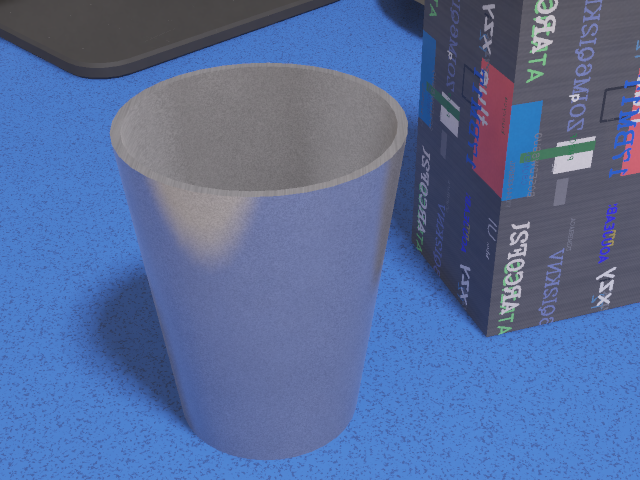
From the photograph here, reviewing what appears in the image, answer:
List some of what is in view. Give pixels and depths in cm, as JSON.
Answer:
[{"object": "cup", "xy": [263, 257], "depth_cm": 27.9}]

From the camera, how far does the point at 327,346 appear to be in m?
0.309

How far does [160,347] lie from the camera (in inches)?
15.08

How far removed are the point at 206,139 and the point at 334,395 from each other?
0.094m

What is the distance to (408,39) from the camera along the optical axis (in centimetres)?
63.5

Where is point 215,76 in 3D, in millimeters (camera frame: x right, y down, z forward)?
(-34, -53, 333)

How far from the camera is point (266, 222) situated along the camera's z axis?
10.66 inches

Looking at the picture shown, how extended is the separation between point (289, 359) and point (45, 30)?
1.276 ft

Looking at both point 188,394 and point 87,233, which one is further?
point 87,233

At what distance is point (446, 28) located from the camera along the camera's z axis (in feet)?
1.216

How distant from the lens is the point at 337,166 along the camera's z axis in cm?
34.2

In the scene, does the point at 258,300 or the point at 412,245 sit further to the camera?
the point at 412,245

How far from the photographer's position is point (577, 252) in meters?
0.379

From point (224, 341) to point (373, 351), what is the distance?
93mm

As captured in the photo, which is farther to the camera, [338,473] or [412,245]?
[412,245]

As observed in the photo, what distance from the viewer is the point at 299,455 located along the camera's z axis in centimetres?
33.6

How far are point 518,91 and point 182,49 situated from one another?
319 mm

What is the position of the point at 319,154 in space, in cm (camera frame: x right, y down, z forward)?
(0.0, -2.9, 34.4)
